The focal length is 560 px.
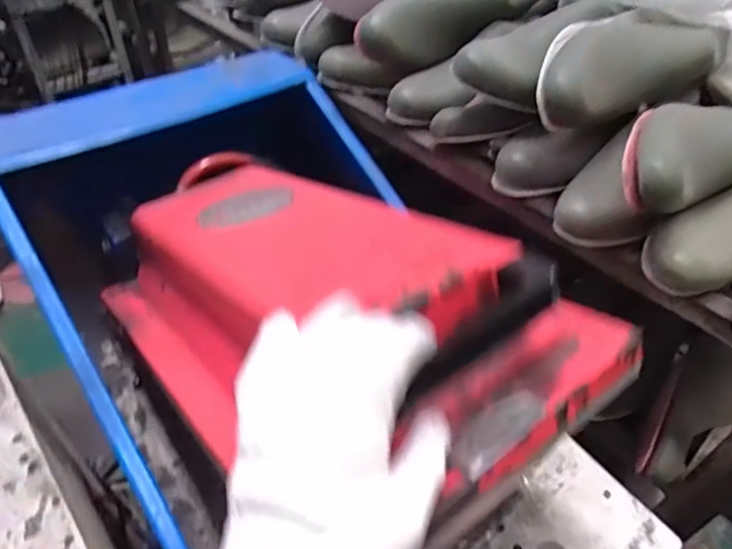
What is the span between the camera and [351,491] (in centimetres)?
26.7

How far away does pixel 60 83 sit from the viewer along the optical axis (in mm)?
1665

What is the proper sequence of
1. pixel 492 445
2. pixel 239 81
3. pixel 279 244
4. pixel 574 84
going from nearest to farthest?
pixel 492 445 → pixel 279 244 → pixel 574 84 → pixel 239 81

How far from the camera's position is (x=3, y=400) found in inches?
25.31

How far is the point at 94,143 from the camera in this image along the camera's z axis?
0.627 m

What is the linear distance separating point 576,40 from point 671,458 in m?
0.448

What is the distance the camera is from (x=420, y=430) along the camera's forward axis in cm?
29.8

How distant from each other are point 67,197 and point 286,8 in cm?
40.5

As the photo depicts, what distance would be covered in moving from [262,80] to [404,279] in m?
0.458

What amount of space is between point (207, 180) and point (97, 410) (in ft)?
0.930

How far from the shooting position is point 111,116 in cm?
65.7

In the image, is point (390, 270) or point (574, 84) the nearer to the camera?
point (390, 270)

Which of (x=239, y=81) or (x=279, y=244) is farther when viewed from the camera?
(x=239, y=81)

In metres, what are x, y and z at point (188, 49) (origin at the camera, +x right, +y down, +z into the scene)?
(-0.537, -0.680, 1.710)

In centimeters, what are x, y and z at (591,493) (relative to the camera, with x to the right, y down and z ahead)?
(23.4, 22.8, 58.5)

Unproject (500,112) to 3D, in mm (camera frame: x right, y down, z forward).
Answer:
(144, -173, 595)

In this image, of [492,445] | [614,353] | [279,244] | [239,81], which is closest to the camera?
[492,445]

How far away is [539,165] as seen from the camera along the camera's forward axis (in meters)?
0.577

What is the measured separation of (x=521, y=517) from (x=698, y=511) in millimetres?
1131

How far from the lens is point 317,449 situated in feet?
0.877

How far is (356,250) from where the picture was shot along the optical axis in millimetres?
417

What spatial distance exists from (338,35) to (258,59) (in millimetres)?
116
